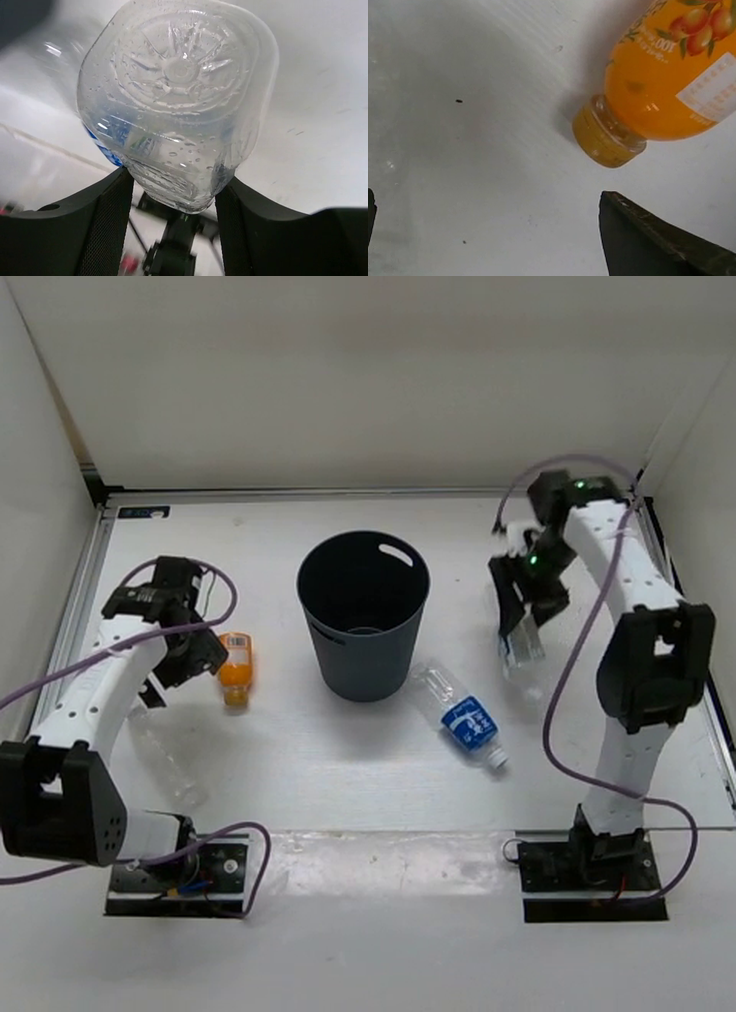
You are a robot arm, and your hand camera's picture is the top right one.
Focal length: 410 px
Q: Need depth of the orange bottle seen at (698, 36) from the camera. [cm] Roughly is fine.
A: 17 cm or so.
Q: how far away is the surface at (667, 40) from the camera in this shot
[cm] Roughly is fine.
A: About 18 cm.
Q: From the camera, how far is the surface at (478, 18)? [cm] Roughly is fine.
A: It's roughly 22 cm from the lens.
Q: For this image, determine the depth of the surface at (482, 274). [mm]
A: I'd estimate 311 mm.
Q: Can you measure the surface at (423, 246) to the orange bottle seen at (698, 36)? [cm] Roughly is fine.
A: I'd say 23 cm.
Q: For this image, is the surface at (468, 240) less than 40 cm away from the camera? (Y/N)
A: Y.
